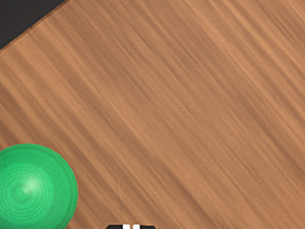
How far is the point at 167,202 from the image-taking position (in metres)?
0.25

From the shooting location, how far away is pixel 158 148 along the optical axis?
25.1 cm

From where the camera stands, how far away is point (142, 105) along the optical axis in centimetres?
25.3

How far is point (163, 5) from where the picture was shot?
10.35 inches

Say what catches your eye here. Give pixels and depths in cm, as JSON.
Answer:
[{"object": "ball", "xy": [26, 194], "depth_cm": 19.8}]
